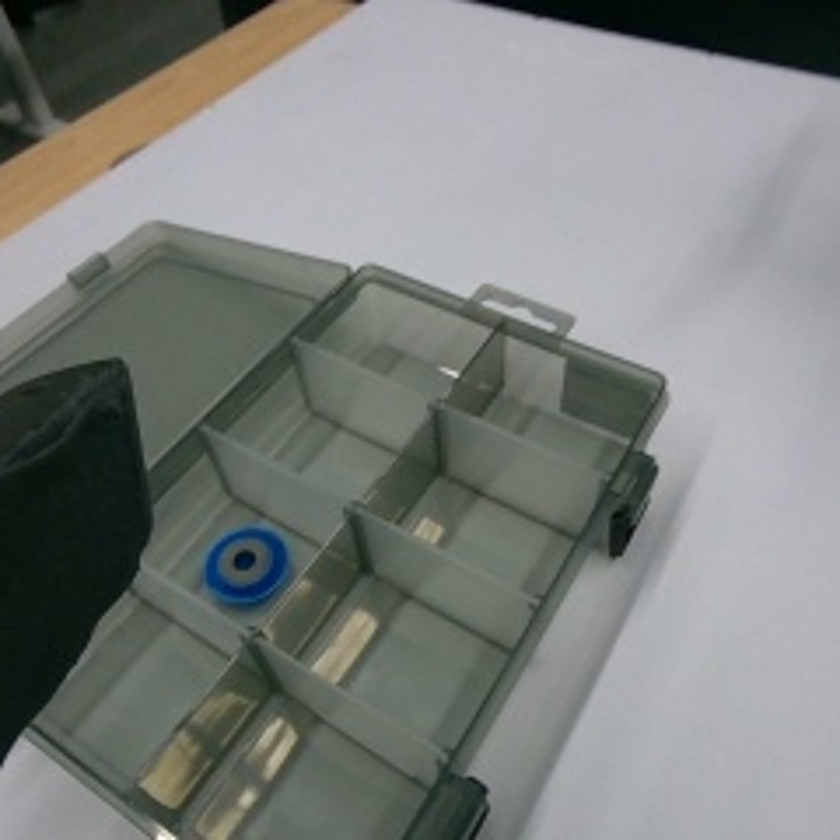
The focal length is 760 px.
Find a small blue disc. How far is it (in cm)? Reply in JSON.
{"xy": [246, 568], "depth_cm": 26.3}
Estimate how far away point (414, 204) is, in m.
0.41
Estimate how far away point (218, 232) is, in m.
0.39
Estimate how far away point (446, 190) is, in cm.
41.3
